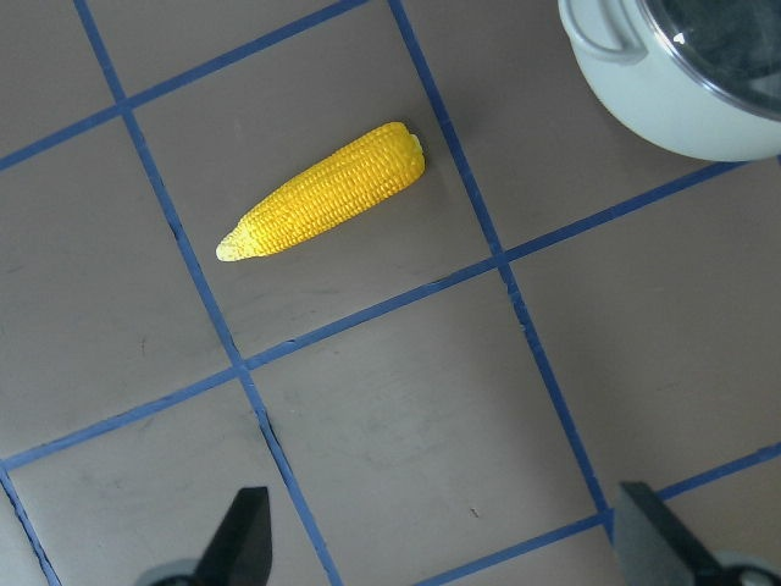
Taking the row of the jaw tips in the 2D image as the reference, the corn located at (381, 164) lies above it.
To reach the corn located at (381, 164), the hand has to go left.
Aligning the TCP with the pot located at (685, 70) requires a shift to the right.
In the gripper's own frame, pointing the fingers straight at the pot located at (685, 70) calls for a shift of 15.4 centimetres to the right and 16.8 centimetres up.
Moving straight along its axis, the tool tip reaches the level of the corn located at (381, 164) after 27.5 centimetres.
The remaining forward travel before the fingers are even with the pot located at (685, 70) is 17.9 centimetres.
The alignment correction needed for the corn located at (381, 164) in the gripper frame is 2.2 centimetres to the left and 12.7 centimetres up.
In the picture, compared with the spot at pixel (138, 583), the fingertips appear higher.
